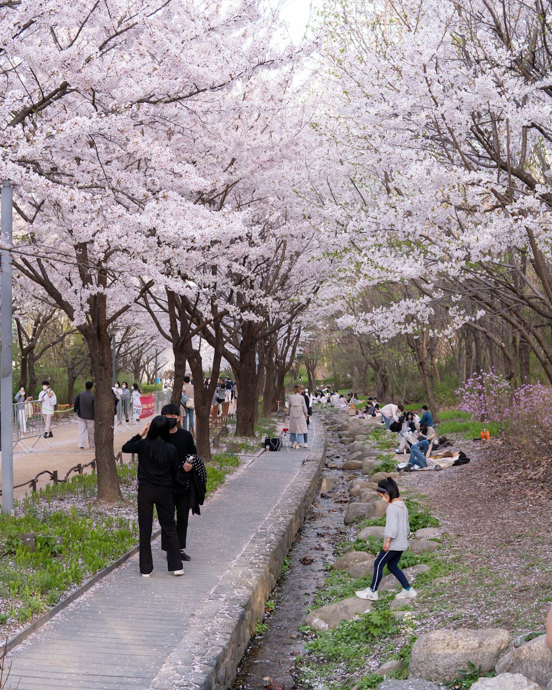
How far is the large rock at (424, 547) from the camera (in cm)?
948.4
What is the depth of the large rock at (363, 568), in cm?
933.6
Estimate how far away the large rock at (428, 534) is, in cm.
1025.0
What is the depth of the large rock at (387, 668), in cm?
600.8
